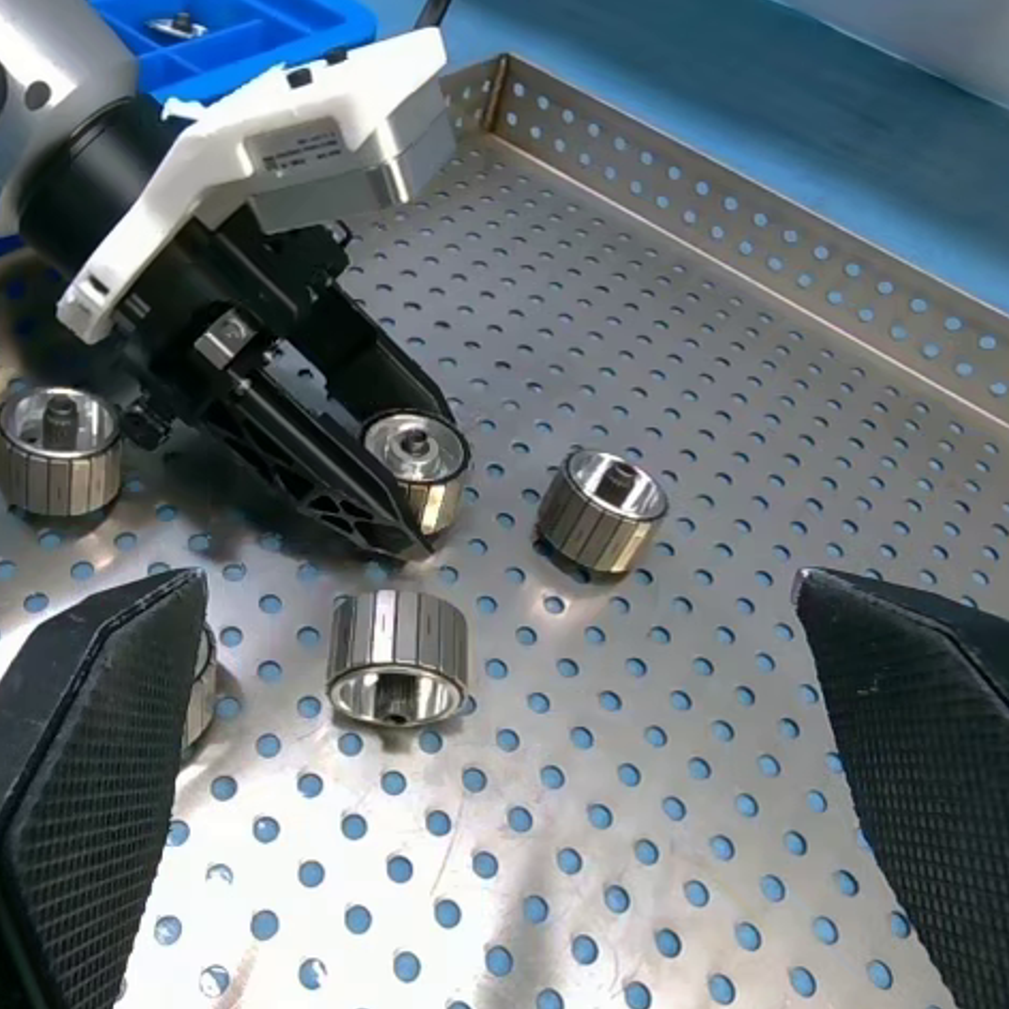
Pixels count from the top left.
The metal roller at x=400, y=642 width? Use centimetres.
3.4
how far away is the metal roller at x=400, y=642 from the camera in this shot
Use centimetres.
20.0
